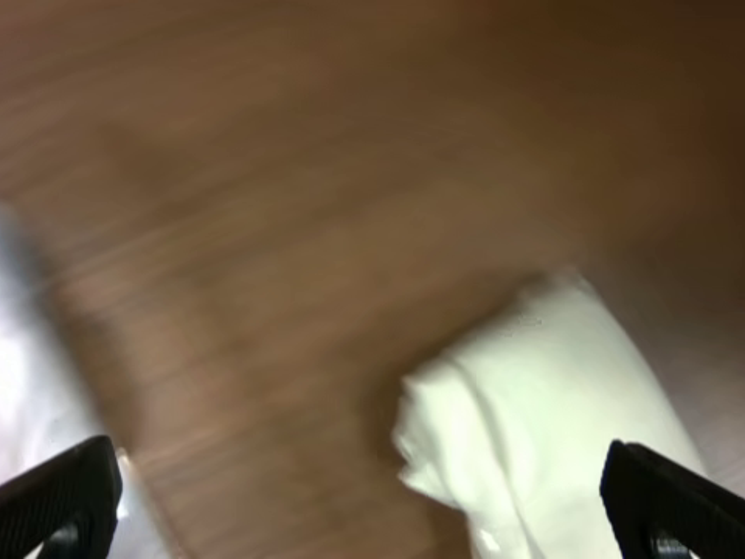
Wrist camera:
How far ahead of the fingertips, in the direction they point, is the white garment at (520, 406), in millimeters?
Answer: roughly 176 mm
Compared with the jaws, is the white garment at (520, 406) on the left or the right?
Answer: right
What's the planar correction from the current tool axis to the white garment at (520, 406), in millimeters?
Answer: 89 mm to the right; 128 mm down
